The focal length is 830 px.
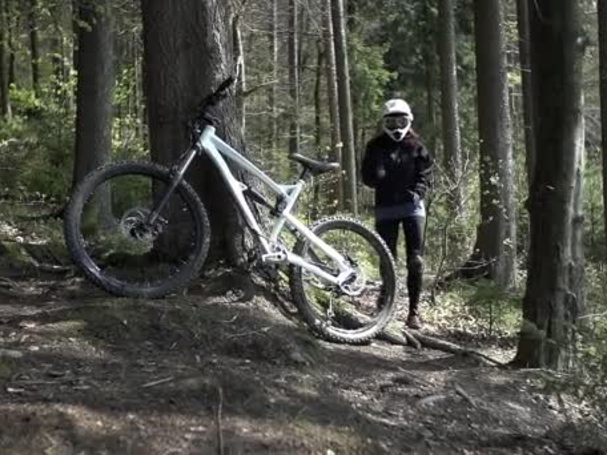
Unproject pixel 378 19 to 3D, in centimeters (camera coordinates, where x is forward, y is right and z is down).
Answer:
(2671, 242, -671)

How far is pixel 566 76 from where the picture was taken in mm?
5667

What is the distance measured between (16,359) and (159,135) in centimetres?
226

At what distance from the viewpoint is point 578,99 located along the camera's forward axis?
568 centimetres

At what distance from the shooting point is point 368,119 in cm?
3088

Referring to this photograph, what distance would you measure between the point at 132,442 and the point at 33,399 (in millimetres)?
536

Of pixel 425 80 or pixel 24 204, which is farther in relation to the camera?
pixel 425 80

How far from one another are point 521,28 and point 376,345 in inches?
497

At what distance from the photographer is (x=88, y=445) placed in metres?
3.22

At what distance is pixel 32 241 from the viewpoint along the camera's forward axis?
342 inches

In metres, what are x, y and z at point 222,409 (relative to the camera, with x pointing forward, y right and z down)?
(3.74, -0.36, 0.82)

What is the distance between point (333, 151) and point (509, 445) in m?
18.8

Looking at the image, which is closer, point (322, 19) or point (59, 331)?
point (59, 331)

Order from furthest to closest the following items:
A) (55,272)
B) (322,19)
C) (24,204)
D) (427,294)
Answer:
(322,19)
(24,204)
(427,294)
(55,272)

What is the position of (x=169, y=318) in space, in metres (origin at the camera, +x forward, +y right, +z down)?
(5.00, -0.81, 0.55)

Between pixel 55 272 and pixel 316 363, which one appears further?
pixel 55 272

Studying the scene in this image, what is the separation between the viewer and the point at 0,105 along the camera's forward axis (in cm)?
2114

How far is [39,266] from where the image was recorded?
7115 mm

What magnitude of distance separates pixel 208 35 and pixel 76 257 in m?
1.87

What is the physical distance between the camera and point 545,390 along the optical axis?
4.43 meters

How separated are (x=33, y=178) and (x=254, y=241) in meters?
10.3

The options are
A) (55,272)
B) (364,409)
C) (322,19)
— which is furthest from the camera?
(322,19)

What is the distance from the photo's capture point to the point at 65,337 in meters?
4.63
